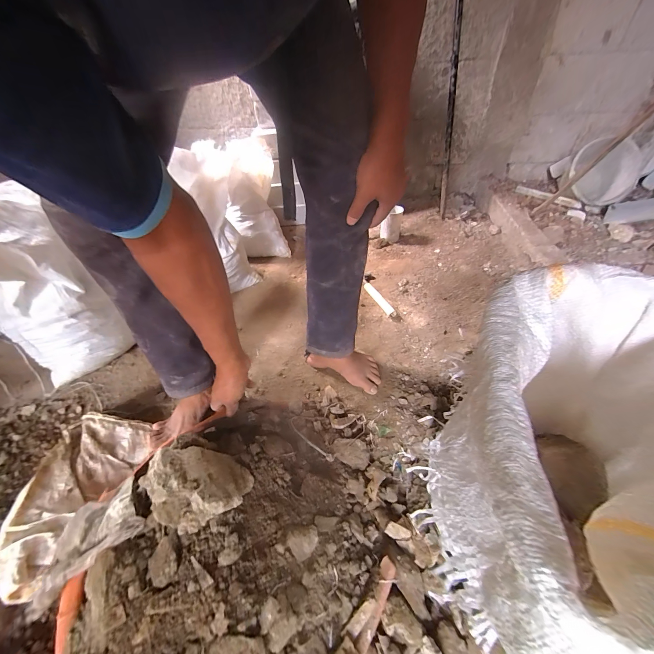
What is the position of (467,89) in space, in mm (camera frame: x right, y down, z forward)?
(582, -985, 1146)

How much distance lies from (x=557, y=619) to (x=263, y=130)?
1.52 m

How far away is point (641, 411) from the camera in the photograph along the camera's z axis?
0.26m

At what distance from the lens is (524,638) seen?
12.4 cm

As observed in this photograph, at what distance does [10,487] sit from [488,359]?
82.9 centimetres

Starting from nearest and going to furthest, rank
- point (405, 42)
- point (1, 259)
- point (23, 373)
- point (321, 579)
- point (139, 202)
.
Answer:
point (139, 202) → point (405, 42) → point (321, 579) → point (1, 259) → point (23, 373)

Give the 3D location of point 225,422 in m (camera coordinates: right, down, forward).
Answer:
(-0.196, 0.183, 0.529)

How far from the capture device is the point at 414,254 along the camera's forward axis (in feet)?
3.71

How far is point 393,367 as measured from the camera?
0.75 meters

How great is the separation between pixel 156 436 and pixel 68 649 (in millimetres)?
326

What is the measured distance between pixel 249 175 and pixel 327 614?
1.28m

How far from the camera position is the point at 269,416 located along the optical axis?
0.55 m

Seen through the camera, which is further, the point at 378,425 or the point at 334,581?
the point at 378,425

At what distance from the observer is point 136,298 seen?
478mm

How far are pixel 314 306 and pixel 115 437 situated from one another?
503mm

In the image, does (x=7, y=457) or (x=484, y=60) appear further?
(x=484, y=60)

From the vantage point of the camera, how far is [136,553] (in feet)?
1.15

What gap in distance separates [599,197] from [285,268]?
1.28 metres

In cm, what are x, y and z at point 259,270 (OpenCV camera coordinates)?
(-27.7, -23.3, 113.8)

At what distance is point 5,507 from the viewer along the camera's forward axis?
1.599ft

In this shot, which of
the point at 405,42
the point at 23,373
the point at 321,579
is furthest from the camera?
the point at 23,373

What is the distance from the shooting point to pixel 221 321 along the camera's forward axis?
422 millimetres
